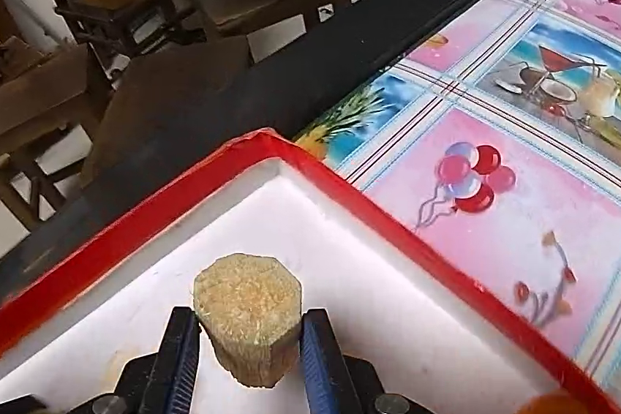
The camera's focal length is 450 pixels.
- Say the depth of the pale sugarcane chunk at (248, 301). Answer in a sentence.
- Looking through the camera, the pale sugarcane chunk at (248, 301) is about 12.0 cm away.
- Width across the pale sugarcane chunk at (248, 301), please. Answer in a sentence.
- Edge to edge, the pale sugarcane chunk at (248, 301) spans 2.7 cm.
